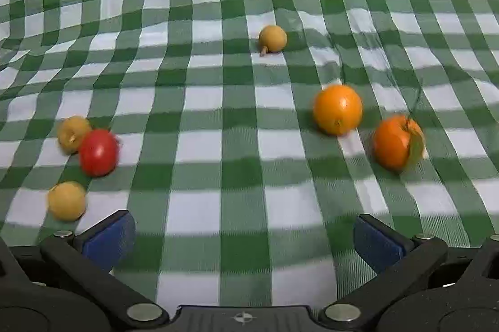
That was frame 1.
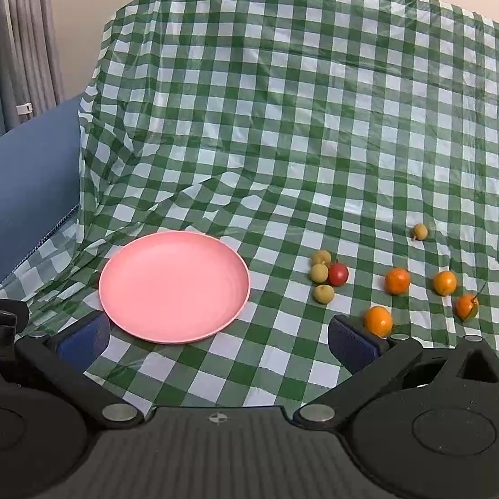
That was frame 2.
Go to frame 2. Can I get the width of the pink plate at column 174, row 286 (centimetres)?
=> roughly 19.8cm
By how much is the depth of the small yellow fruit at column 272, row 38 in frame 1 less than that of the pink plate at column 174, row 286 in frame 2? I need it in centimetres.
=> 13.5cm
